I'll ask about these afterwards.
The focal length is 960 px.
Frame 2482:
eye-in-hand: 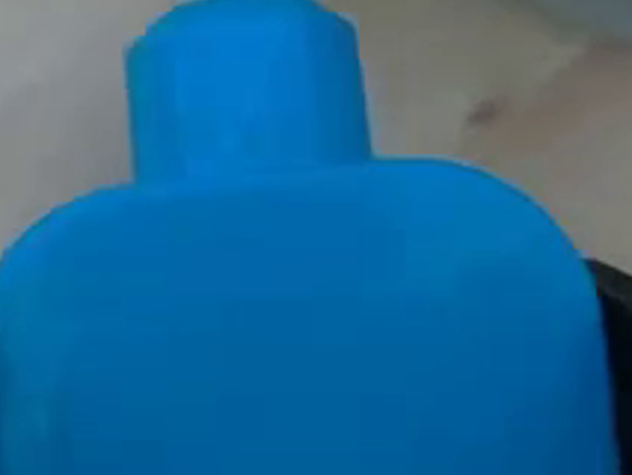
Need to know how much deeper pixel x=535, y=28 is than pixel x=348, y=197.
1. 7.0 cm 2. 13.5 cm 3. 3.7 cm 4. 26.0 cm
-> 1
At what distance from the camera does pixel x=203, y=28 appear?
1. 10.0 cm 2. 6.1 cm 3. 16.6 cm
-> 1
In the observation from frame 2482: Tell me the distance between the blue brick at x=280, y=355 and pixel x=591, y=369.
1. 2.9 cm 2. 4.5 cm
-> 1
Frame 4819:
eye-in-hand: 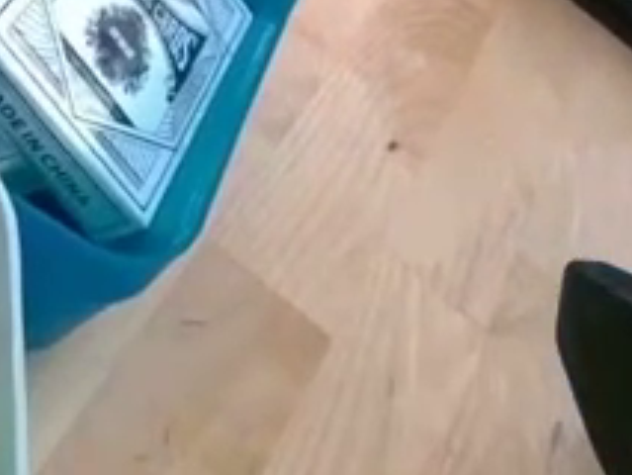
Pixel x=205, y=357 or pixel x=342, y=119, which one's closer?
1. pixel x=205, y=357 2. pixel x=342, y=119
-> 1
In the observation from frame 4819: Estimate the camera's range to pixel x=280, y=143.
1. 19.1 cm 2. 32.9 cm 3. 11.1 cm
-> 2
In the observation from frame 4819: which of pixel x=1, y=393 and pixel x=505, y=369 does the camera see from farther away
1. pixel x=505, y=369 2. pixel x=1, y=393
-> 1
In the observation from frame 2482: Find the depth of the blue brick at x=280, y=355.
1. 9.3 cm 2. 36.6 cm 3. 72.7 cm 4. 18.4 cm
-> 1
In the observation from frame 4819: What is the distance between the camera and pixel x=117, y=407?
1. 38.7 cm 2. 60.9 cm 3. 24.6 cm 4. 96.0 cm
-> 3
